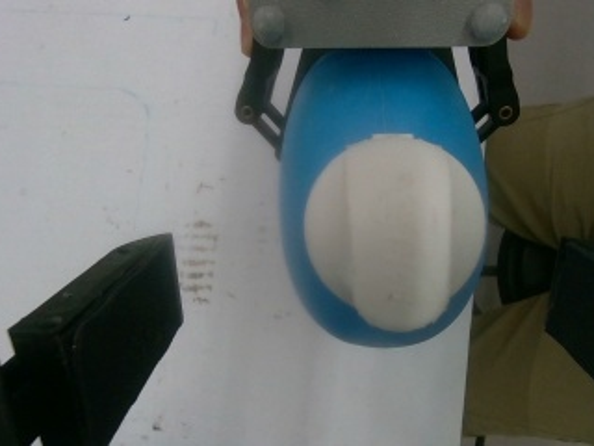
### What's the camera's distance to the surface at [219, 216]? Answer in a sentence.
Its depth is about 36.6 cm.

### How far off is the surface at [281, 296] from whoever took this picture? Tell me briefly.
Looks like 35.4 cm.

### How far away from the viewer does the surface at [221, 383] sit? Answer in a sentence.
Its depth is about 35.4 cm.

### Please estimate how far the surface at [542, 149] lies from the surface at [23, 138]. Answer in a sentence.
I get 54.9 cm.

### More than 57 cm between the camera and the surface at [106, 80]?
no

